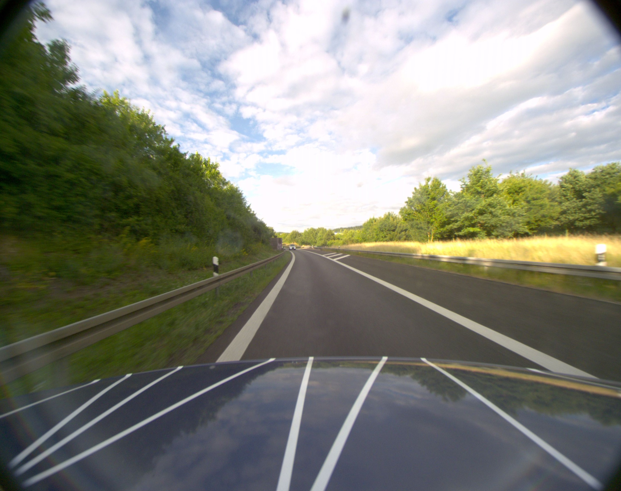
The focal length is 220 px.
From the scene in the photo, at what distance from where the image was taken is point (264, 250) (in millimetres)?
31536

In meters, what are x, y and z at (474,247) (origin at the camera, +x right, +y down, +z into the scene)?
(12.35, -0.01, 16.49)

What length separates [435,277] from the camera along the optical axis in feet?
31.4

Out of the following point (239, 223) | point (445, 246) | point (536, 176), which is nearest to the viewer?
point (445, 246)

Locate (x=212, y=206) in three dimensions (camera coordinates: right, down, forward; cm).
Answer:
(-803, -337, 1764)

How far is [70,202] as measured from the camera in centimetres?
651

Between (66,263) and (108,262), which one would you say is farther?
(108,262)

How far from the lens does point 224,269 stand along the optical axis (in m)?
13.1

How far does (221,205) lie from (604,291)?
2257 cm

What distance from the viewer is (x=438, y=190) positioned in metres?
25.0

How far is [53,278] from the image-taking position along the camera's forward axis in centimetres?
512

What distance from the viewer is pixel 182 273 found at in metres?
9.22

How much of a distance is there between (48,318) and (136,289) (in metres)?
2.37

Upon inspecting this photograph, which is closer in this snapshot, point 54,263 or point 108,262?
point 54,263

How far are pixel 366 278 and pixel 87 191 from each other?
10670 mm

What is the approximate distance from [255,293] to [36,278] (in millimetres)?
5155

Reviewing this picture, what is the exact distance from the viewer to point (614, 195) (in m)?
21.1

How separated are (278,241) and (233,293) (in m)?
48.5

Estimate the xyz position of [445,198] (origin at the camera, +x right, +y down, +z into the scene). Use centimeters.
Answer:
(1512, -556, 2459)

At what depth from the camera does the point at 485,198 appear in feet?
67.0

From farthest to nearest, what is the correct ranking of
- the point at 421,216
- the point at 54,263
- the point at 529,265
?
the point at 421,216 → the point at 529,265 → the point at 54,263

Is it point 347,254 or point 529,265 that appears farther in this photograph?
point 347,254

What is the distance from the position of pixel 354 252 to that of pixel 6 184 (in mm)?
28217
